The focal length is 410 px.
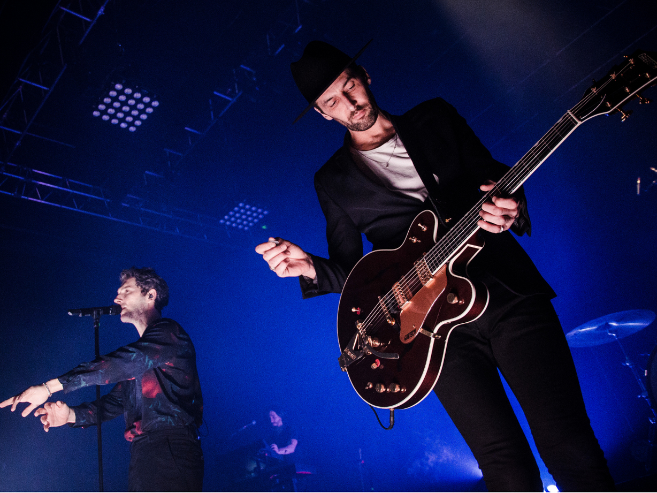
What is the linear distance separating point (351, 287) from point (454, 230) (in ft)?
2.17

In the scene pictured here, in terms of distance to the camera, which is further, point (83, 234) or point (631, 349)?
point (83, 234)

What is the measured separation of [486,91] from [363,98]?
5.81 metres

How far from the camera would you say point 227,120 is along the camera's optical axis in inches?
289

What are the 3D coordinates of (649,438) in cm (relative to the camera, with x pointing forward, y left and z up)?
(579, -460, -275)

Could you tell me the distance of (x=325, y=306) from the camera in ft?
29.7

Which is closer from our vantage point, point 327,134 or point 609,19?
point 609,19

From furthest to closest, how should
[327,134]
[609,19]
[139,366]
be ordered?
1. [327,134]
2. [609,19]
3. [139,366]

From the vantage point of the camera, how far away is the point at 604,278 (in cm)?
680

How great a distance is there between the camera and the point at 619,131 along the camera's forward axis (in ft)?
22.3

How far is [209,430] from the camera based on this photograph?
26.3 feet

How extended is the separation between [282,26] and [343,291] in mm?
5497

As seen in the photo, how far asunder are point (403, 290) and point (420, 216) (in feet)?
1.21

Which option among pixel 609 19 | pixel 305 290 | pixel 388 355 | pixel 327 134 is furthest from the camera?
pixel 327 134

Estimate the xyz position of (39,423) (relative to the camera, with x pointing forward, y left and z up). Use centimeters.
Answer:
(617, 436, -266)

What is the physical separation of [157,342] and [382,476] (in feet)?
20.3

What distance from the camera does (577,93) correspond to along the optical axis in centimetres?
696

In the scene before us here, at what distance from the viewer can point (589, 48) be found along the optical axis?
21.0 ft

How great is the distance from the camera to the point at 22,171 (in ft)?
22.8

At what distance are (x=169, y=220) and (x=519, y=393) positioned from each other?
8471 mm

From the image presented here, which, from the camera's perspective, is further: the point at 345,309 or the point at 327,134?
the point at 327,134

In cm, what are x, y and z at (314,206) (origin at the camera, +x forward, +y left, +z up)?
(888, 30, 86)

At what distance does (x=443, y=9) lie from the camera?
20.6ft
